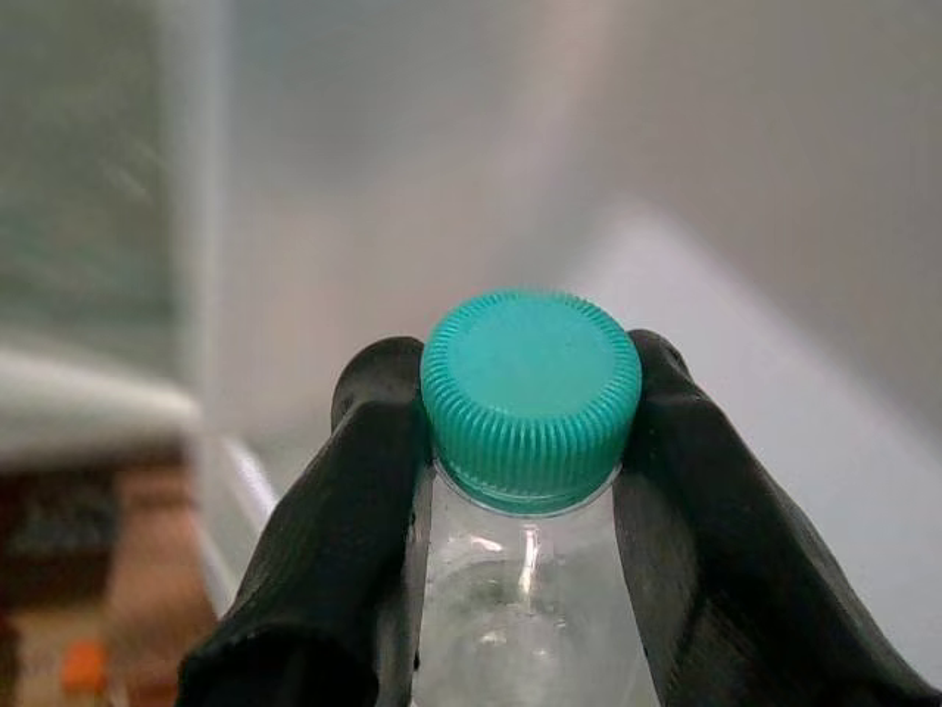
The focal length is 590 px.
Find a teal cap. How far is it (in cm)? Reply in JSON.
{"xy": [533, 394], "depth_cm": 7.5}
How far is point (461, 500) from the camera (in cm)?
8.4
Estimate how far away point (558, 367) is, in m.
0.078
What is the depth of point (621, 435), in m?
0.076
